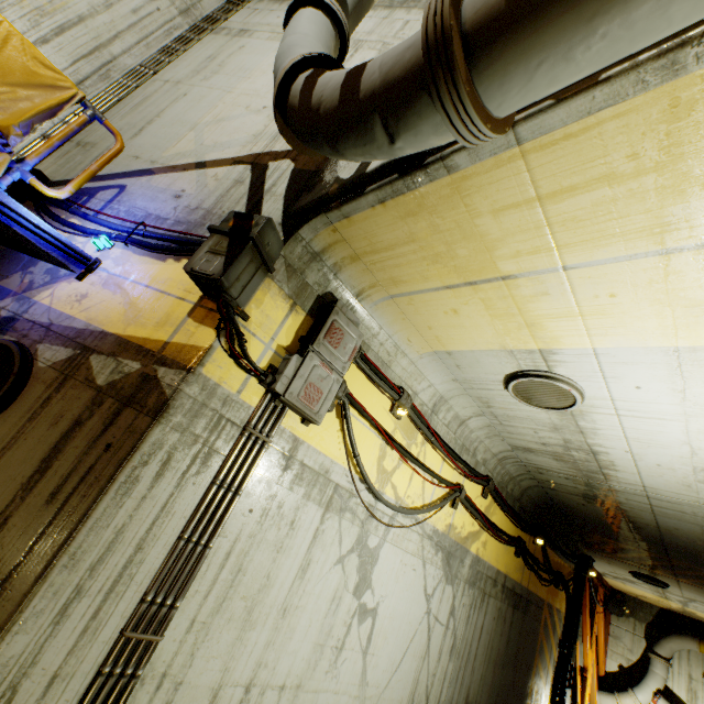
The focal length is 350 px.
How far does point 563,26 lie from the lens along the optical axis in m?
1.24

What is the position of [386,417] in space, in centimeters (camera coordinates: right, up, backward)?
(45, -84, -453)

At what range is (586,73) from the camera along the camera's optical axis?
141 centimetres

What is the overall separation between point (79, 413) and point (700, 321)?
4803 millimetres

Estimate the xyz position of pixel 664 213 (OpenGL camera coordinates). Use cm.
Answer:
(188, 83, -212)

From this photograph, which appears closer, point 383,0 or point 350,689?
point 350,689

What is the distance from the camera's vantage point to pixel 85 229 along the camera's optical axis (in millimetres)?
3760

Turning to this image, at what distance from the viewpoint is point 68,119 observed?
16.4ft

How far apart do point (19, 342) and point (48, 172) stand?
278 cm

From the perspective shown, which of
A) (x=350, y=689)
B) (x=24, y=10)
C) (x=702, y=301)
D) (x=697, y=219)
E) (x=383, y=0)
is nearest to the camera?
(x=697, y=219)

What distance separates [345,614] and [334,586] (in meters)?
0.42

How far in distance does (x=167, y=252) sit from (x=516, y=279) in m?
3.29

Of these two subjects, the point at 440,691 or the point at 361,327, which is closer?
the point at 361,327

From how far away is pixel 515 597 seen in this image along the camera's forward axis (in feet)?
23.7

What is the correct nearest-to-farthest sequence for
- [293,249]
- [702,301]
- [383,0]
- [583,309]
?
[702,301] < [583,309] < [293,249] < [383,0]

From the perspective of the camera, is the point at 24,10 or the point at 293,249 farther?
the point at 24,10

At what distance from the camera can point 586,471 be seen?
5.66 meters

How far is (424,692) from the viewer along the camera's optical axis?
5.01 metres

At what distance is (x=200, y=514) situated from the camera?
2875mm

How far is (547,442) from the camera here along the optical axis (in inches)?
213

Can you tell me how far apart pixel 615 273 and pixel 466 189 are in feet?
4.11

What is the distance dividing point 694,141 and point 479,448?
17.0 feet

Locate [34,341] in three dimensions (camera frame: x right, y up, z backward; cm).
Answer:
(-288, 9, -319)
